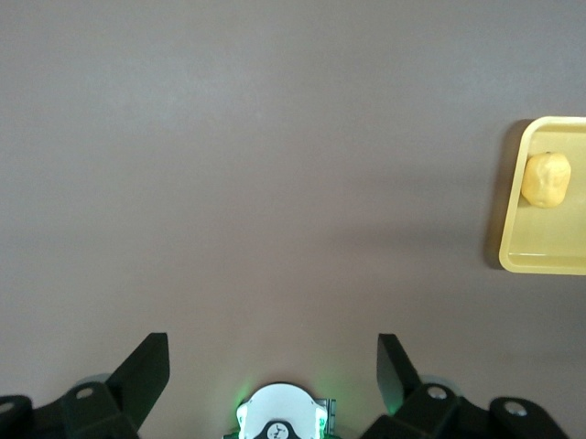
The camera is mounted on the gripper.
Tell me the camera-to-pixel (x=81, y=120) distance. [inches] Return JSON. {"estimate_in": 22.7}
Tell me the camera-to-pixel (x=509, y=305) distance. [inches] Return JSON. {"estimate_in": 24.8}
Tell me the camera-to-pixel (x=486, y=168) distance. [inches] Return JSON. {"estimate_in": 22.6}
